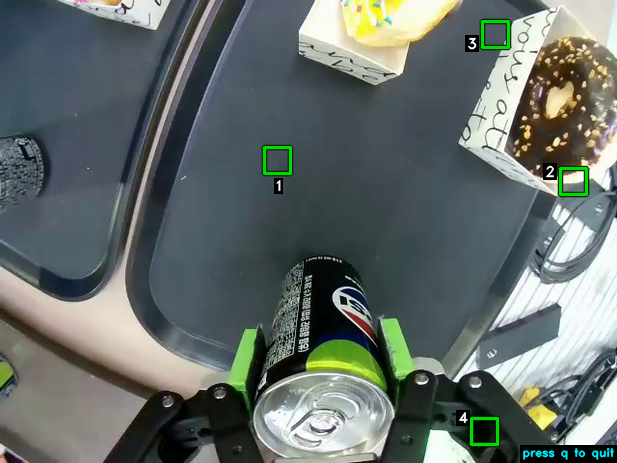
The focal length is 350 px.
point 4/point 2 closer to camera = point 4
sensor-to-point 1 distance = 20.8 cm
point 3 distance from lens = 18.3 cm
